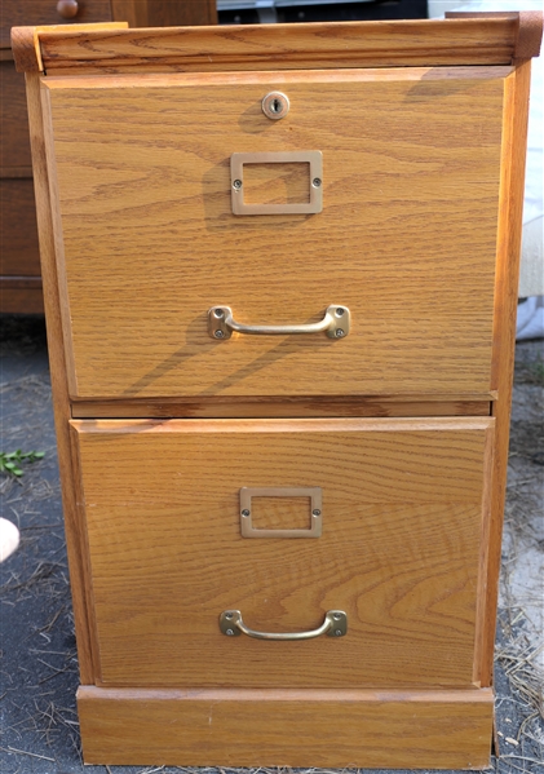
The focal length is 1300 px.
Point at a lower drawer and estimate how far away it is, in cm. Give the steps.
Pixel: (286, 565)
Edge pixels: (88, 542), (483, 549)
Apparent span = √((483 − 88)² + (549 − 542)²) = 395 px
Real span ≈ 38.8 cm
Distance from the camera = focal length × real span ÷ apparent span = 1300 × 38.8 ÷ 395 = 127.7 cm
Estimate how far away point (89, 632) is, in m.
1.33
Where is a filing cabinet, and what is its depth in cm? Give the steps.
Pixel: (283, 380)
Edge pixels: (278, 29), (288, 763)
Apparent span = √((288 − 278)² + (763 − 29)²) = 734 px
Real span ≈ 68.7 cm
Distance from the camera = focal length × real span ÷ apparent span = 1300 × 68.7 ÷ 734 = 121.7 cm
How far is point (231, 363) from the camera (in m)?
1.22
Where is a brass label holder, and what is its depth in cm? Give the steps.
Pixel: (277, 159)
Edge pixels: (230, 184), (322, 181)
Apparent span = √((322 − 230)² + (184 − 181)²) = 92 px
Real span ≈ 8.2 cm
Distance from the camera = focal length × real span ÷ apparent span = 1300 × 8.2 ÷ 92 = 115.9 cm
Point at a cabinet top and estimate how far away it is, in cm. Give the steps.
Pixel: (279, 47)
Edge pixels: (16, 51), (539, 39)
Apparent span = √((539 − 16)² + (51 − 39)²) = 523 px
Real span ≈ 45.6 cm
Distance from the camera = focal length × real span ÷ apparent span = 1300 × 45.6 ÷ 523 = 113.3 cm
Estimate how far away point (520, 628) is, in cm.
160.1
